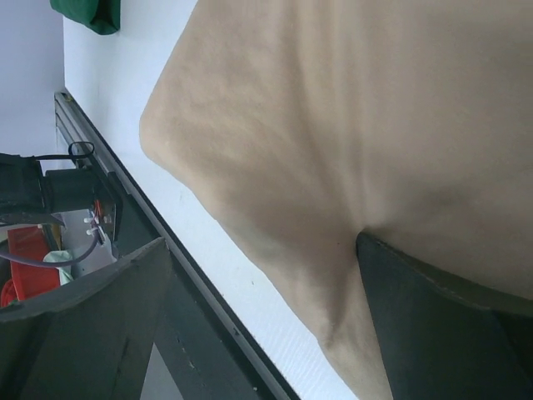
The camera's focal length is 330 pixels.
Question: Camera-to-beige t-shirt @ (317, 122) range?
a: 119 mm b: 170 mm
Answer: b

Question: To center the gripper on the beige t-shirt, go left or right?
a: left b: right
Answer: b

